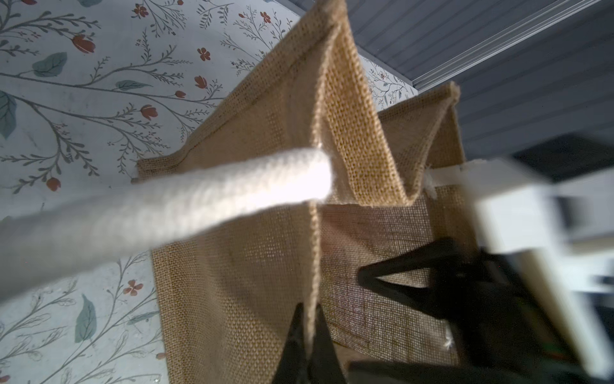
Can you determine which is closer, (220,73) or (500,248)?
(500,248)

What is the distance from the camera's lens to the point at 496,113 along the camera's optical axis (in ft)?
2.013

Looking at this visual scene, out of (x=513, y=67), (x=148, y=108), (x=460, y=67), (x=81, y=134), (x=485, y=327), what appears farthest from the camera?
(x=460, y=67)

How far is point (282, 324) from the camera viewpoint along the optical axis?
0.356 feet

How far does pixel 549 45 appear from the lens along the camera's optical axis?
52.1 cm

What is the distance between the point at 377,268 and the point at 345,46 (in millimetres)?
142

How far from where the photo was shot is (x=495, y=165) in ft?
0.300

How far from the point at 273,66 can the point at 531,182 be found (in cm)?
10.4

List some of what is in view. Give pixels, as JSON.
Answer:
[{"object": "white rope handle", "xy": [165, 205]}]

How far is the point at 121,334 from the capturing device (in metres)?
0.199

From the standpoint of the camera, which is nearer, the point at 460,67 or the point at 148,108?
the point at 148,108

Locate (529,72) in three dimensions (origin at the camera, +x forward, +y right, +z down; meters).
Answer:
(0.553, 0.578, -0.288)

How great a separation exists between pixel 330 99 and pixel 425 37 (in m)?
0.675

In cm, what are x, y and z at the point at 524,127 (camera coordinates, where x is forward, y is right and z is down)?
(58.1, 59.5, -16.4)

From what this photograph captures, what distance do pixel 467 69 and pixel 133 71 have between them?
810 mm

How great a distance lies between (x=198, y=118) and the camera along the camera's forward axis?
271mm

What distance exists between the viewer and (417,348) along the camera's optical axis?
0.173 metres

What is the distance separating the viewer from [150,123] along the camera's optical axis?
23.8cm
